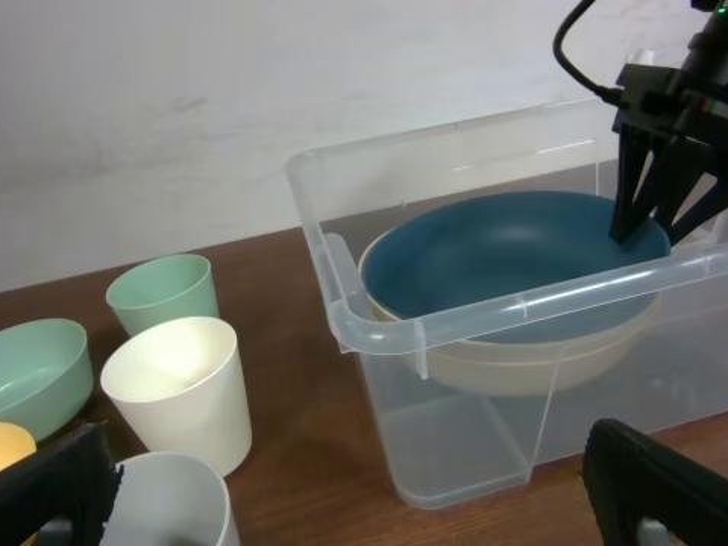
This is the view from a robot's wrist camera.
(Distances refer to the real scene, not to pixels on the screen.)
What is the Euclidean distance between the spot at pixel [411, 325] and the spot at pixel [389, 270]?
7.5 inches
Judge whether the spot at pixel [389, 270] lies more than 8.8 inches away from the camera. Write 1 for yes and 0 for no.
1
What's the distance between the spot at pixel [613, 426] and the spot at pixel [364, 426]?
10.0 inches
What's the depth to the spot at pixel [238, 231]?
24.2 inches
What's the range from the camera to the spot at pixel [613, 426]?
3.5 inches
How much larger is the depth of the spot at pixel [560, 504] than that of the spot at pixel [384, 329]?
2.9 inches
